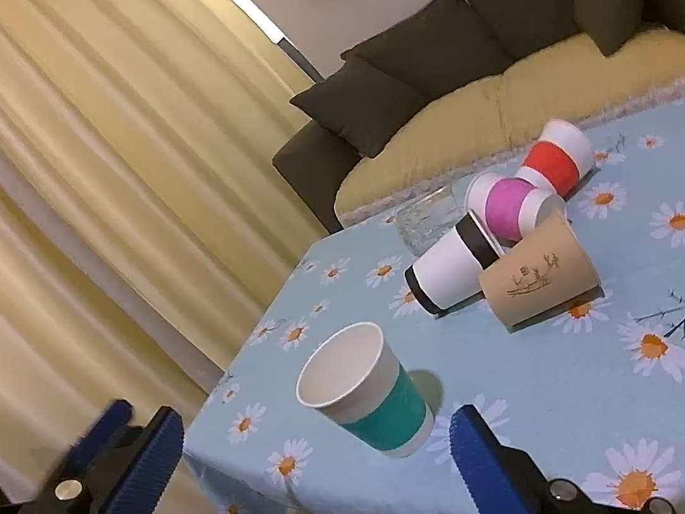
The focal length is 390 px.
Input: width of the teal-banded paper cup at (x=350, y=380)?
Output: approx. 60mm
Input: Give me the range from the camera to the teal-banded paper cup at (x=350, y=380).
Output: approx. 252mm
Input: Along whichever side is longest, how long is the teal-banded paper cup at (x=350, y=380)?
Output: approx. 105mm
